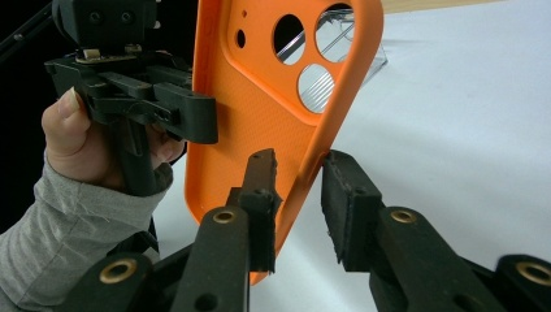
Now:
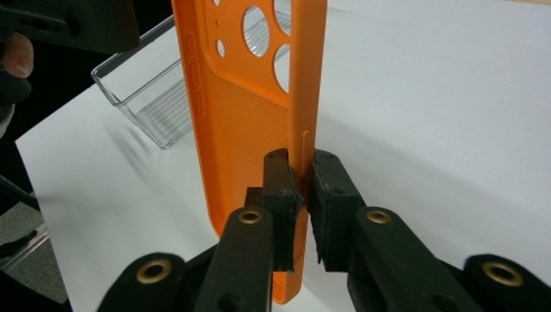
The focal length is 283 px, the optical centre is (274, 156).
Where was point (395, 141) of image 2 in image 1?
[483, 170]
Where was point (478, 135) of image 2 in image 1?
out of view
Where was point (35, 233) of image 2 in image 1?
hidden
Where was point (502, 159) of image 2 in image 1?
out of view
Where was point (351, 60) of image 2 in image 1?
[425, 89]
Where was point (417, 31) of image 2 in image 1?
[505, 44]
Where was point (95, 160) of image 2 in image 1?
hidden
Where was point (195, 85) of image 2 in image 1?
moved
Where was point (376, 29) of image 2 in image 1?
[452, 52]
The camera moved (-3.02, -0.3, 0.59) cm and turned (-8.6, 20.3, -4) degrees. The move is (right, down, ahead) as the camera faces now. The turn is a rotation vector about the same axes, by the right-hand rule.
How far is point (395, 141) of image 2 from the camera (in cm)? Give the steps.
Match in image 1: (483, 170)
Lens distortion: small
With the camera's turn undone = (483, 170) rotated by (8.6, -20.3, 4) degrees = (356, 137)
Disparity in x = 356 - 395 = -39 px
Pixels from centre = 356 - 274 = 82 px
Depth = (focal length * move right - pixels from centre * move ahead) / disparity = (283 * (-3.02) - 82 * 0.59) / (-39) = (-854.66 - 48.38) / (-39) = -903.04 / (-39) = 23.2 cm
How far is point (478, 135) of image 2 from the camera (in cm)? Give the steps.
Match in image 1: out of view, so can't triangulate
Depth ≈ 21.8 cm
